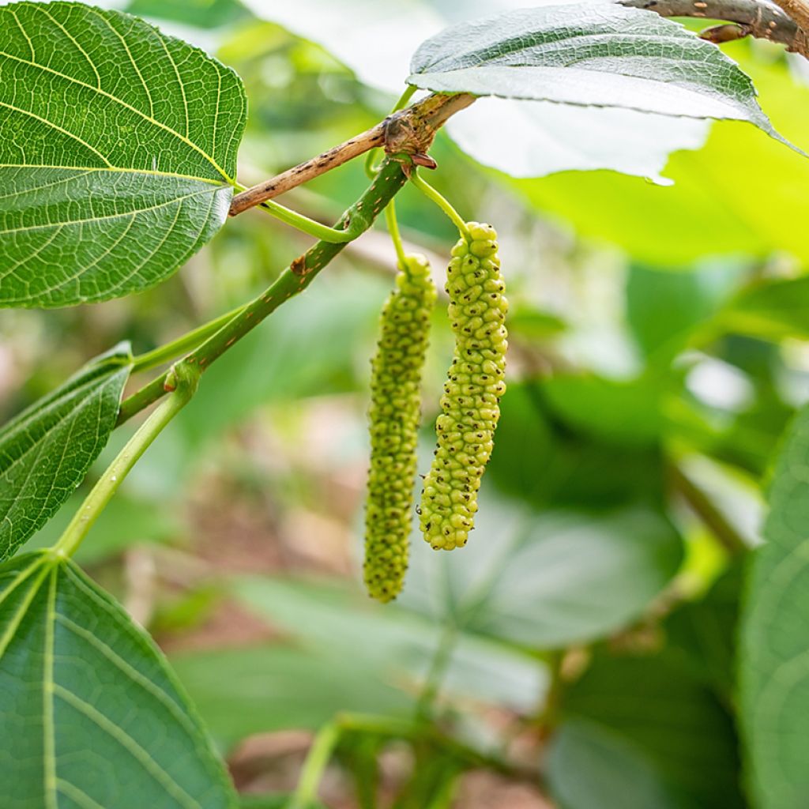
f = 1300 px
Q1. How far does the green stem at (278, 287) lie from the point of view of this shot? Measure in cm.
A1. 29.2

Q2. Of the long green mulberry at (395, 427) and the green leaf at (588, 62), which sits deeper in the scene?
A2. long green mulberry

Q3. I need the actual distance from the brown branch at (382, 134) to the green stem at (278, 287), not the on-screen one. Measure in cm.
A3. 4.2

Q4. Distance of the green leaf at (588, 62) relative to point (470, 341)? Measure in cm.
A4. 6.4

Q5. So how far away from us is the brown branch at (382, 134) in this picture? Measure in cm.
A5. 27.7

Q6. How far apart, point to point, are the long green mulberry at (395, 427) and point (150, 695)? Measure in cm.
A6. 9.1

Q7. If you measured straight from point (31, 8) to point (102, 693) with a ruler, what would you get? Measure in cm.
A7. 14.7

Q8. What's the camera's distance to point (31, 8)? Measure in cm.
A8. 27.0

